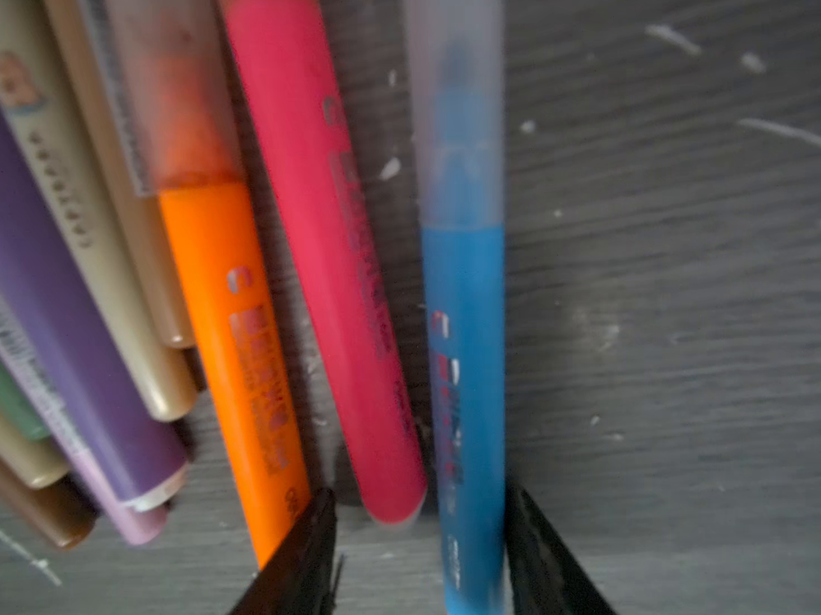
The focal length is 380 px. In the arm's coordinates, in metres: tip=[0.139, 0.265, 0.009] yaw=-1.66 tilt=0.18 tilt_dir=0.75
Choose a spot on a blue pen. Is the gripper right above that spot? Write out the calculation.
Blue pen: at (465, 358)
Going straight down, the gripper lands at: (432, 504)
Gap right in the image ≈ 0.007 m
Gap up in the image ≈ 0.047 m
Image right, in the arm's axes = (cos(yaw), sin(yaw)) = (cos(-1.66), sin(-1.66)) = (-0.089, -0.996)
Image up, in the arm's axes = (-sin(yaw), cos(yaw)) = (0.996, -0.089)
Move = gap right × image right + gap up × image up = 0.007 × (-0.089, -0.996) + 0.047 × (0.996, -0.089) = (0.046, -0.011) m
Target = tip + move = (0.139, 0.265) + (0.046, -0.011) = (0.185, 0.254) m
Distance to move = √(0.046² + (-0.011)²) = 0.047 m
Lined up (within 0.02 m)? 0.047 ≥ 0.02, so no
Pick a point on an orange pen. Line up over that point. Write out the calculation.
Orange pen: at (235, 330)
Going straight down, the gripper lands at: (432, 504)
Gap right in the image ≈ -0.037 m
Gap up in the image ≈ 0.049 m
Image right, in the arm's axes = (cos(yaw), sin(yaw)) = (cos(-1.66), sin(-1.66)) = (-0.089, -0.996)
Image up, in the arm's axes = (-sin(yaw), cos(yaw)) = (0.996, -0.089)
Move = gap right × image right + gap up × image up = -0.037 × (-0.089, -0.996) + 0.049 × (0.996, -0.089) = (0.052, 0.032) m
Target = tip + move = (0.139, 0.265) + (0.052, 0.032) = (0.191, 0.297) m
Distance to move = √(0.052² + 0.032²) = 0.061 m
Already lined up (within 0.02 m)? 0.061 ≥ 0.02, so no
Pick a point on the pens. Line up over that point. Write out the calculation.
Pens: at (316, 243)
Going straight down, the gripper lands at: (432, 504)
Gap right in the image ≈ -0.018 m
Gap up in the image ≈ 0.066 m
Image right, in the arm's axes = (cos(yaw), sin(yaw)) = (cos(-1.66), sin(-1.66)) = (-0.089, -0.996)
Image up, in the arm's axes = (-sin(yaw), cos(yaw)) = (0.996, -0.089)
Move = gap right × image right + gap up × image up = -0.018 × (-0.089, -0.996) + 0.066 × (0.996, -0.089) = (0.067, 0.012) m
Target = tip + move = (0.139, 0.265) + (0.067, 0.012) = (0.206, 0.277) m
Distance to move = √(0.067² + 0.012²) = 0.068 m
Already lined up (within 0.02 m)? 0.068 ≥ 0.02, so no
